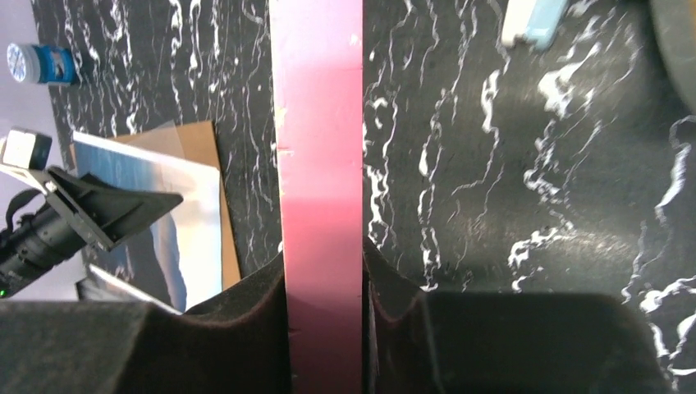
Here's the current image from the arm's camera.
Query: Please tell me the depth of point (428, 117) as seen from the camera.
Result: ~13.8in
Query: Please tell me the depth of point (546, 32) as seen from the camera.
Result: ~10.4in
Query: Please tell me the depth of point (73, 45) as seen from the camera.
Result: ~24.1in
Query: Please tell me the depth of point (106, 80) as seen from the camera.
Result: ~23.1in
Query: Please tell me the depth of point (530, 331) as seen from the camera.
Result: ~1.3in
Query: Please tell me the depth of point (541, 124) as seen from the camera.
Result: ~12.0in
